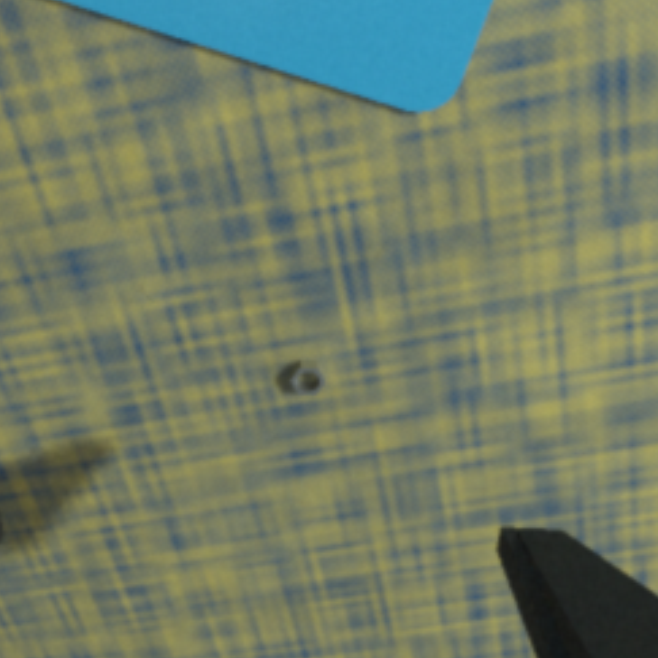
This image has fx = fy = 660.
More than 14 cm between the camera and the nut at (307, 385)? -> yes
Could you work out the distance between the nut at (307, 385) and the point at (96, 467) (cm)? -> Straight line: 7.8 cm.
Tell me how far into the scene the point at (171, 404) sits, measured from the camera. [cm] -> Close to 21.3 cm.
